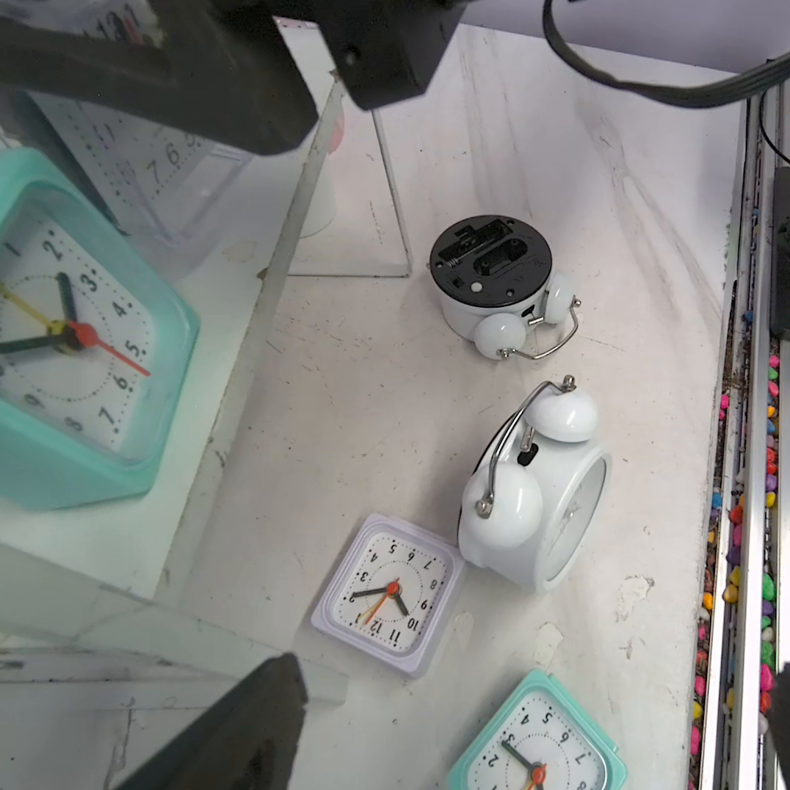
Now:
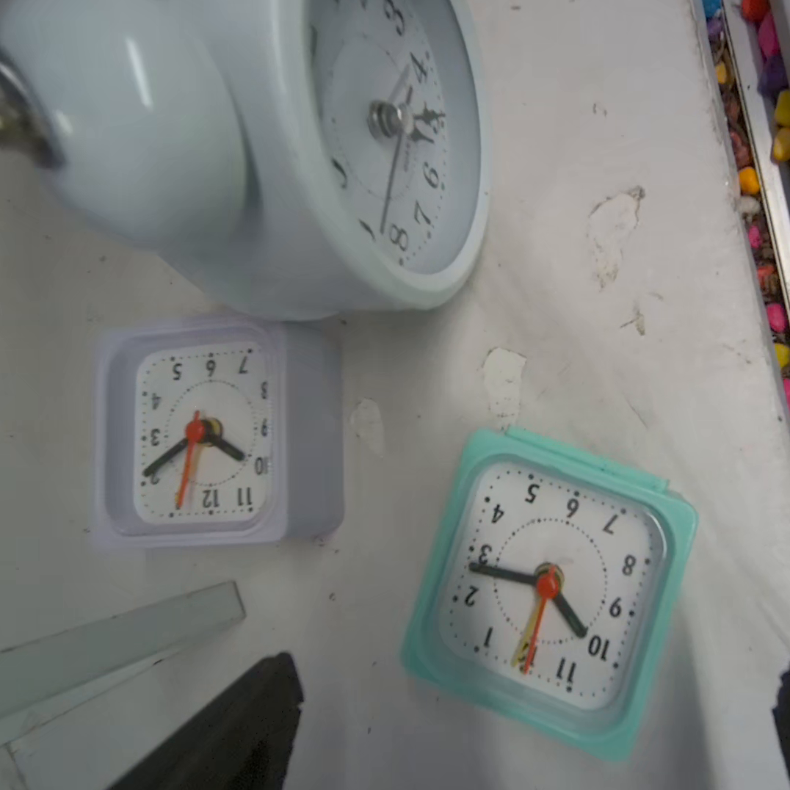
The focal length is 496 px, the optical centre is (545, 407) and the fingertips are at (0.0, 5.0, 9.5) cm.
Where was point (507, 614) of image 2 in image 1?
[508, 782]
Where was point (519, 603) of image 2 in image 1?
[517, 779]
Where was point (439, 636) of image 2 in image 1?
[467, 776]
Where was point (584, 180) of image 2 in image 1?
[626, 560]
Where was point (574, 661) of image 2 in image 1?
out of view
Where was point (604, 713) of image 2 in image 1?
out of view
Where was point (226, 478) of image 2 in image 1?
[389, 620]
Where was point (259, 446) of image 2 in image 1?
[416, 613]
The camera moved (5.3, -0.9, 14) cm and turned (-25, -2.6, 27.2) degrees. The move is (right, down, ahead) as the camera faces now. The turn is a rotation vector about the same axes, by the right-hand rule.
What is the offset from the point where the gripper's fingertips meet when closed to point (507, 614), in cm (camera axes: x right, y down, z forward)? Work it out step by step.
Same point in image 1: (508, 782)
Lens distortion: small, but non-square pixels can throw off triangulation
Depth ≈ 12.7 cm
Right of the camera ≈ -1.0 cm
Down from the camera ≈ 5.0 cm
Offset = (right, down, depth) - fingertips = (-1.0, 5.0, 12.7) - (0.0, 5.0, 9.5) = (-1.0, 0.0, 3.2) cm
Would the fingertips close on that exact spot? no
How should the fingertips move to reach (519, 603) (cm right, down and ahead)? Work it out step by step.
Same point in image 1: (517, 779)
Lens distortion: small, but non-square pixels can throw off triangulation
Depth ≈ 12.7 cm
Right of the camera ≈ -0.7 cm
Down from the camera ≈ 4.7 cm
Offset = (right, down, depth) - fingertips = (-0.7, 4.7, 12.7) - (0.0, 5.0, 9.5) = (-0.7, -0.3, 3.2) cm
Would the fingertips close on that exact spot? no
